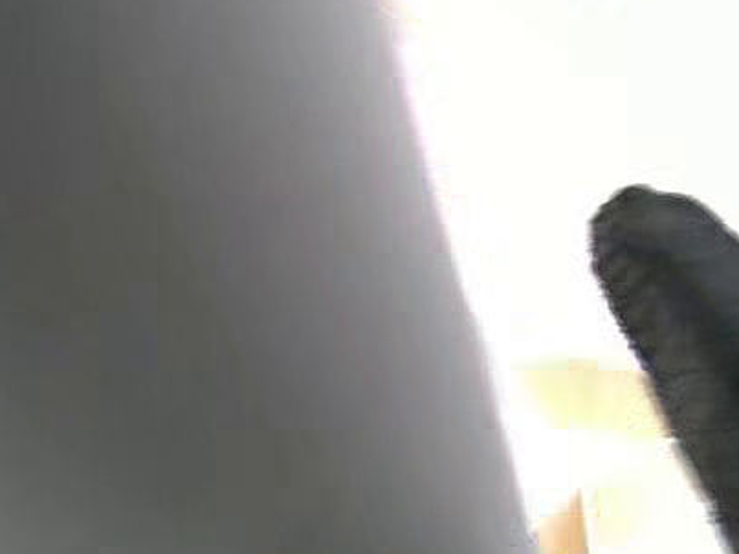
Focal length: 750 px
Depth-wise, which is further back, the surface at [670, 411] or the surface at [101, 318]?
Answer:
surface at [670, 411]
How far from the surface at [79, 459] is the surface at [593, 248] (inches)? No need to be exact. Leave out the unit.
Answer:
3
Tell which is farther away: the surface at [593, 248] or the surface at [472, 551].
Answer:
surface at [593, 248]
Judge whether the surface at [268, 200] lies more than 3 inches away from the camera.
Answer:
no
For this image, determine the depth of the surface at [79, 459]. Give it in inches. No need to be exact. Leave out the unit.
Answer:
2
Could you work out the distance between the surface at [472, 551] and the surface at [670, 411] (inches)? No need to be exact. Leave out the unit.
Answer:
1
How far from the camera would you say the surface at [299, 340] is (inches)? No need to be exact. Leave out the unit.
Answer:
2
